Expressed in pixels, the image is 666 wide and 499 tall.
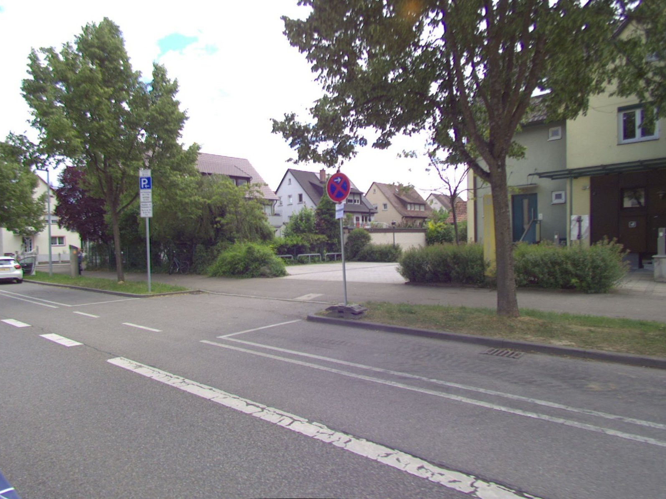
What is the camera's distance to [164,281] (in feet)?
60.4

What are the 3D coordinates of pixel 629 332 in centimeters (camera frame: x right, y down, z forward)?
(430, 118, 642)

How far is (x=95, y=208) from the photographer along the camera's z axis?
84.3ft

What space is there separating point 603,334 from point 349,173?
5.02 metres

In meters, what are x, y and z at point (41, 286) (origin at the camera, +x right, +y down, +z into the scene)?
(-13.96, 1.75, 18.91)

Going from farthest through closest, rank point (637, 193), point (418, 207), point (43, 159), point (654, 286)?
point (418, 207) > point (637, 193) > point (43, 159) > point (654, 286)

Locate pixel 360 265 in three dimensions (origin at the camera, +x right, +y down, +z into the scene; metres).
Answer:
(1.59, 0.91, 24.52)

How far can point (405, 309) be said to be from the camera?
879cm

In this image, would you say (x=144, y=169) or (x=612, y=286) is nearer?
(x=612, y=286)

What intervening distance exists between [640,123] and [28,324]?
12.2 metres

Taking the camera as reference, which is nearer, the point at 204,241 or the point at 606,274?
the point at 606,274

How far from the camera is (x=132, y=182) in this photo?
18937 millimetres

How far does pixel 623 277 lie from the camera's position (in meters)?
9.95

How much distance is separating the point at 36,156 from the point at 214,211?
316 inches

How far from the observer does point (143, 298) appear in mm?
13158

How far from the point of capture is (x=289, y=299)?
12.1 meters

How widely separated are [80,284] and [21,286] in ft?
13.6

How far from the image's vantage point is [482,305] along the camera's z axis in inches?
369

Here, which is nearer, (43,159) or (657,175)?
(43,159)

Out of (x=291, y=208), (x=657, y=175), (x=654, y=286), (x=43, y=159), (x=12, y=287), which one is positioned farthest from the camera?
(x=291, y=208)

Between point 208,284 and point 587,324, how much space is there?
13012mm

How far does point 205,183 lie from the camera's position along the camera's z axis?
2124 centimetres

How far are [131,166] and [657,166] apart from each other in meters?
18.8
